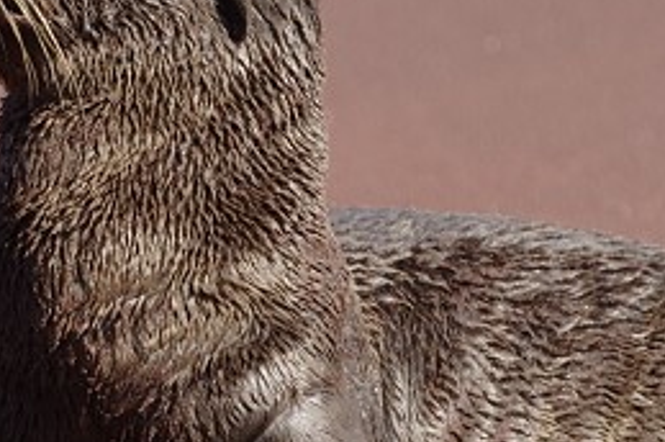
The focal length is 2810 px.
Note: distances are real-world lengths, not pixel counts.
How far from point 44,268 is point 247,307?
0.43m

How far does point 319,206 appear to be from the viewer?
19.6 feet

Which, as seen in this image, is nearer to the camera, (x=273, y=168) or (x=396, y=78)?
(x=273, y=168)

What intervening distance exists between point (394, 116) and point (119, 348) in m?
6.37

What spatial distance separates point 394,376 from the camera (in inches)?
246

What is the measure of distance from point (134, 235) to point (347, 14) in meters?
7.64

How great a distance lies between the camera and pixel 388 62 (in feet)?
41.5

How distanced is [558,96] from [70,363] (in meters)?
6.67

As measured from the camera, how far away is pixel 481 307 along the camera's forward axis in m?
6.47

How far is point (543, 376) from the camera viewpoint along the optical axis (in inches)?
255

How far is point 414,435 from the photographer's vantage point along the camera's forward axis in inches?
245

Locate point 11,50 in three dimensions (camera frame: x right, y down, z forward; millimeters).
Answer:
(-659, -351, 5751)

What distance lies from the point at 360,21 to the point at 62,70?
7.54 meters

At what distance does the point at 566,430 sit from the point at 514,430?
0.14m

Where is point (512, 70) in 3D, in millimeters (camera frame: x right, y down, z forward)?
(796, -666, 12487)

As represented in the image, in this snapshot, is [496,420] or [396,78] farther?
[396,78]

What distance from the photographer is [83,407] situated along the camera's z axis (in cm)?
573

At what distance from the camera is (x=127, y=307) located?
573 centimetres

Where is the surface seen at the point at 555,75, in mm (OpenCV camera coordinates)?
(982, -638, 12398)

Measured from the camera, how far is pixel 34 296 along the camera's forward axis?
5.74 meters
